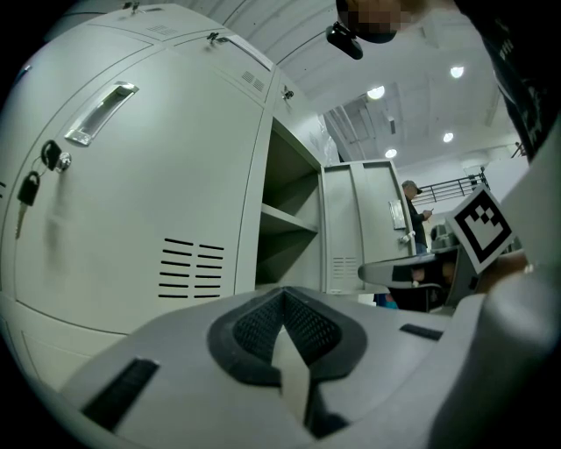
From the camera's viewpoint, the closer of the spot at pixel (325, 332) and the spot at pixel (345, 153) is the spot at pixel (325, 332).
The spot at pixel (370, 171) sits 0.379 m from the camera.
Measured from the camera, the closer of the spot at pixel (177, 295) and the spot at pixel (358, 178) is the spot at pixel (177, 295).
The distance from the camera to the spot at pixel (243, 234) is 0.173 m.
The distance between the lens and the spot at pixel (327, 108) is 1.074 m.
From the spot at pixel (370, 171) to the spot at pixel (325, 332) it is 0.484 m.
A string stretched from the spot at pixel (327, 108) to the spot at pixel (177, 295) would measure 1.706 m.
